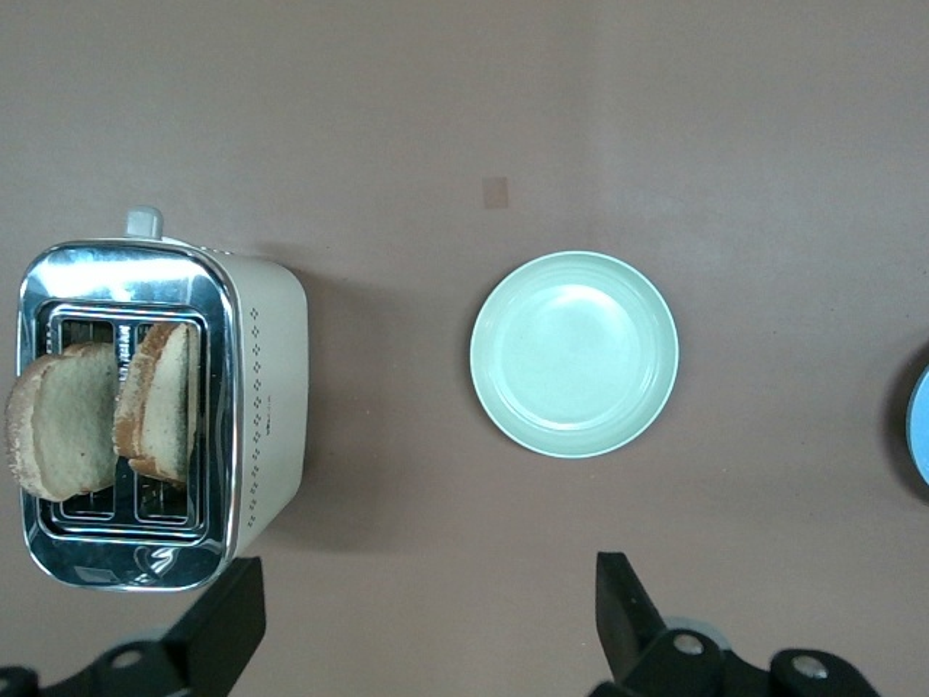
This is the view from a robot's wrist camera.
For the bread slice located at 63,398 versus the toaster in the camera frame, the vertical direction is up.
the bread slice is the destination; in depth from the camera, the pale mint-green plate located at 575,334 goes closer
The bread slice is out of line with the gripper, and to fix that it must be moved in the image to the right.
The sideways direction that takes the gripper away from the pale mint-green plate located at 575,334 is left.
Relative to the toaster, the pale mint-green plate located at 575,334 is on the right in the image.
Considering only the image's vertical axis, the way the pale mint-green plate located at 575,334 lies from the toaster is up.
